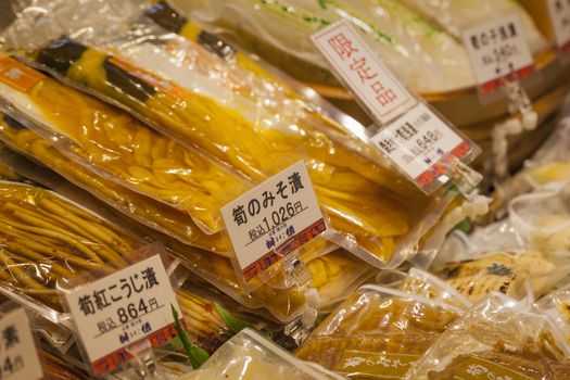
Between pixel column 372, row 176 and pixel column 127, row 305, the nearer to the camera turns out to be pixel column 127, row 305.
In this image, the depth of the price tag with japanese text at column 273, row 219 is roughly 28.3 inches.
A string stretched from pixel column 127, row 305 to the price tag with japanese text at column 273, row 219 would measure 4.7 inches.
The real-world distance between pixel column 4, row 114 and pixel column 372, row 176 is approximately 10.9 inches.
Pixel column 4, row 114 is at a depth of 29.7 inches.
